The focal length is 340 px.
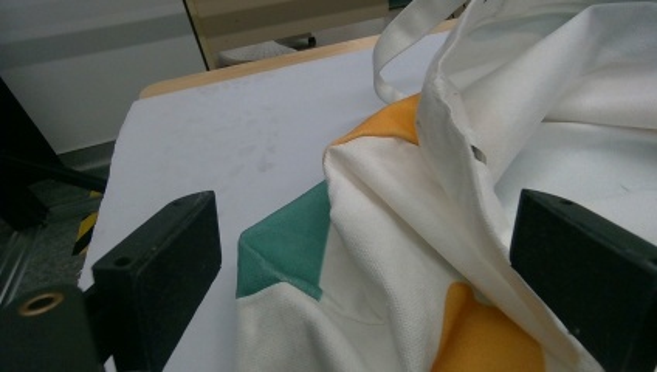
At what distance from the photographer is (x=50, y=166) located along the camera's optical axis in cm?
106.8

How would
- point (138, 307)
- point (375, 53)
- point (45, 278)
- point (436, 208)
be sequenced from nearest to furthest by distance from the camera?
1. point (138, 307)
2. point (436, 208)
3. point (375, 53)
4. point (45, 278)

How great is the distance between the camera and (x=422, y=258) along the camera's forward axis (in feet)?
0.460

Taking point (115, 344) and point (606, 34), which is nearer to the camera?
point (115, 344)

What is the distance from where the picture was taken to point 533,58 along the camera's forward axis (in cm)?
20.3

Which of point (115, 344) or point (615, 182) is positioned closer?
point (115, 344)

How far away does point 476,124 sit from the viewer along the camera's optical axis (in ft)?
0.610

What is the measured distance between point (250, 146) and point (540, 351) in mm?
230

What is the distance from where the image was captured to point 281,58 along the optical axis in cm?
46.9

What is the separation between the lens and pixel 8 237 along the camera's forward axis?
1.090m

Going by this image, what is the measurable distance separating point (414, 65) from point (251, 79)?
180 millimetres

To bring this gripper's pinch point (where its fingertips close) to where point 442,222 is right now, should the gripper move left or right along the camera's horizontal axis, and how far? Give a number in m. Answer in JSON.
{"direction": "right", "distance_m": 0.038}

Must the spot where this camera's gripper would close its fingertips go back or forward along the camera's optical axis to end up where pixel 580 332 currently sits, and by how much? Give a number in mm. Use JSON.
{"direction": "back", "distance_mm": 41}

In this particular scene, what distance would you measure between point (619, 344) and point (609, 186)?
0.185m

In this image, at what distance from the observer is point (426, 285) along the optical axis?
13.2 cm

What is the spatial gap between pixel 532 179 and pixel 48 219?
1448 mm

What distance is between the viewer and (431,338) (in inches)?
4.67

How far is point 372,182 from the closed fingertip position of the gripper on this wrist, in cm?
4.5

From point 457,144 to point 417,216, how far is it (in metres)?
0.040

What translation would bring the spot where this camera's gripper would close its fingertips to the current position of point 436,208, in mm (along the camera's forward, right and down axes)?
(31, 36, 2)

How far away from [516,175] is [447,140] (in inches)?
4.52

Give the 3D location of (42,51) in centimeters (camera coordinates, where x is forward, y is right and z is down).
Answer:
(110.4, -94.7, -44.4)

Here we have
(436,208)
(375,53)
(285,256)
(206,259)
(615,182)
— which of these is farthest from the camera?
(375,53)

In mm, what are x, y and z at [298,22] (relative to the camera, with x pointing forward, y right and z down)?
(1338, -122, -653)

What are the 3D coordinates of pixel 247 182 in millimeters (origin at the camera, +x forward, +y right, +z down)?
(244, -59, -3)

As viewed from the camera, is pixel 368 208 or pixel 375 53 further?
pixel 375 53

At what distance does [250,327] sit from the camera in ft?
0.475
